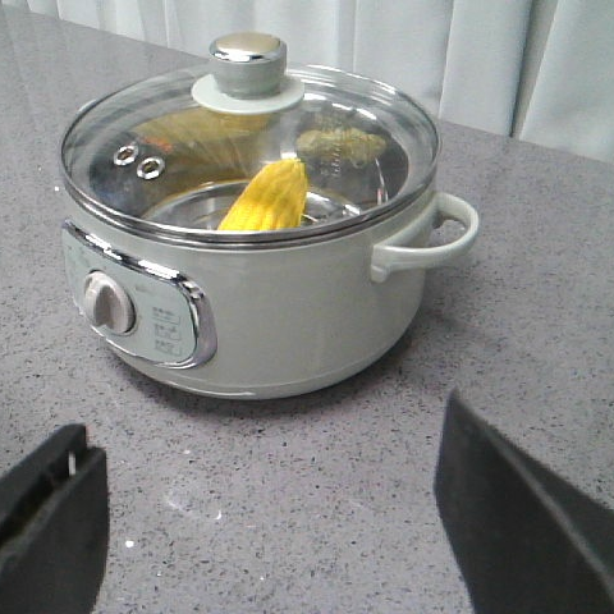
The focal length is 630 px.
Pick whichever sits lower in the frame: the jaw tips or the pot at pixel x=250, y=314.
In the frame, the jaw tips appear lower than the pot at pixel x=250, y=314.

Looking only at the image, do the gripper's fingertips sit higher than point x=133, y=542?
Yes.

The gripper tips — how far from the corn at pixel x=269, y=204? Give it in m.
It's 0.332 m.

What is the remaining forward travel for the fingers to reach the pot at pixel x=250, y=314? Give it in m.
Approx. 0.217 m.

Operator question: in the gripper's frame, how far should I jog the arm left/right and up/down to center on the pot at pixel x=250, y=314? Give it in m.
Go 0.008 m left and 0.060 m down.

